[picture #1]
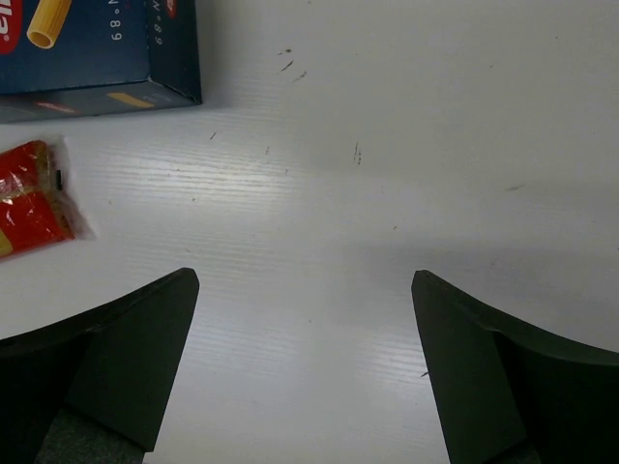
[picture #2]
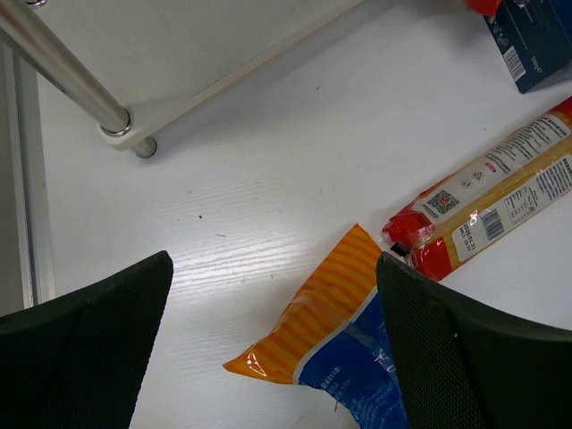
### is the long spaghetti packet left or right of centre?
right

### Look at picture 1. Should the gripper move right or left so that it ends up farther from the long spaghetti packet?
right

